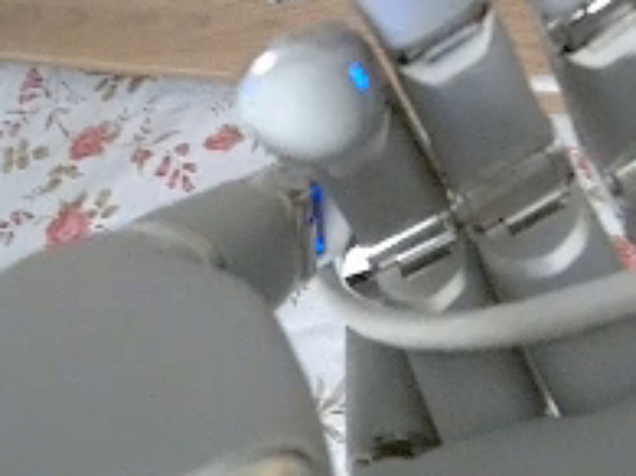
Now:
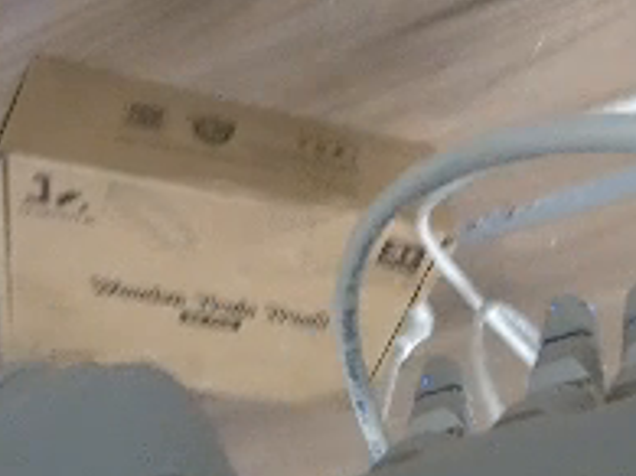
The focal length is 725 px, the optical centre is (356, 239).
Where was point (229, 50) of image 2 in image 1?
out of view
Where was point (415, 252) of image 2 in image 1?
out of view
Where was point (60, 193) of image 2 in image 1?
out of view
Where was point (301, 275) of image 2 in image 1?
out of view
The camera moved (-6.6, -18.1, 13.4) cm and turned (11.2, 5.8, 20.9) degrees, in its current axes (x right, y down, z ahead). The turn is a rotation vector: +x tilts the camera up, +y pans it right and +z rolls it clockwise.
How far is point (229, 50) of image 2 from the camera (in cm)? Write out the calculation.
In image 1: out of view, so can't triangulate
Depth by eye ~ 33.9 cm
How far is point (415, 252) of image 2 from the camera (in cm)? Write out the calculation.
In image 1: out of view, so can't triangulate
Depth by eye ~ 35.8 cm
